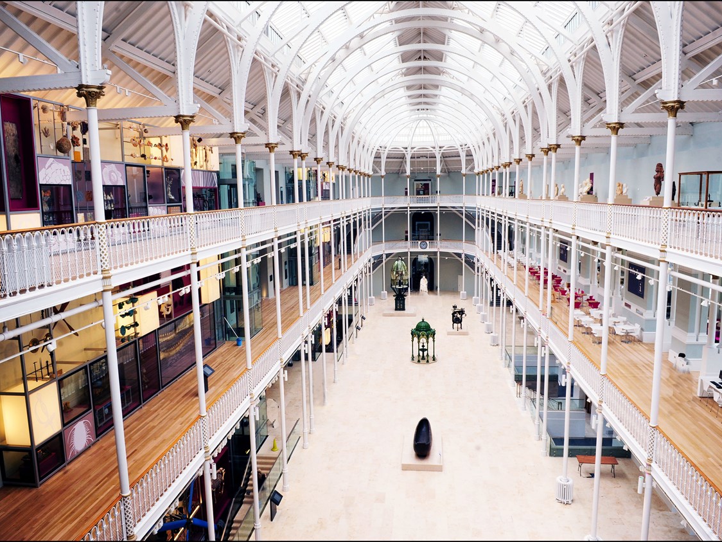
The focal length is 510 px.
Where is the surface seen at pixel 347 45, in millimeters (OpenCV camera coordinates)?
(-520, -8552, 19442)

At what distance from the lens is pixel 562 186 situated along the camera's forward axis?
27.9m

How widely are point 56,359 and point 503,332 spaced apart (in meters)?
21.8

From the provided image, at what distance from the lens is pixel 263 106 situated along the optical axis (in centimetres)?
2212

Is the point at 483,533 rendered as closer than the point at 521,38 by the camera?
Yes

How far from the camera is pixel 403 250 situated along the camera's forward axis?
44352 mm

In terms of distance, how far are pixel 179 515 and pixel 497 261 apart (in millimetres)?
27375

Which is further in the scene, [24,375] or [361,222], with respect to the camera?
[361,222]

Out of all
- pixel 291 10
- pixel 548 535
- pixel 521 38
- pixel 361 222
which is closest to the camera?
pixel 548 535

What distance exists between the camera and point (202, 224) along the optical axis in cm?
1152

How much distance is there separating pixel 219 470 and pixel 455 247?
32.3 m

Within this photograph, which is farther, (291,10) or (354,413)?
(354,413)

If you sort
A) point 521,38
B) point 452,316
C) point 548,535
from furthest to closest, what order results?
point 452,316 → point 521,38 → point 548,535

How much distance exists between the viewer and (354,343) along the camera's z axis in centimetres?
3130

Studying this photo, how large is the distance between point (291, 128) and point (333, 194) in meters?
16.7

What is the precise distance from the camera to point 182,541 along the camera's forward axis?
1174cm

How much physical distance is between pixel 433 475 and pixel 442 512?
3.31 metres

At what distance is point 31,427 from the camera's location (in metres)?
9.91

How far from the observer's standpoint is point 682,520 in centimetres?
910

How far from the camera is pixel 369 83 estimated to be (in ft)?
83.9

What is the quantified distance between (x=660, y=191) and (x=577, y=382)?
304 inches

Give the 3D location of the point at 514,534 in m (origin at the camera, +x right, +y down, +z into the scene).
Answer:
(1.85, 3.17, 6.15)

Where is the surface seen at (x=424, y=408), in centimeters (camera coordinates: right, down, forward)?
(266, 571, 2126)
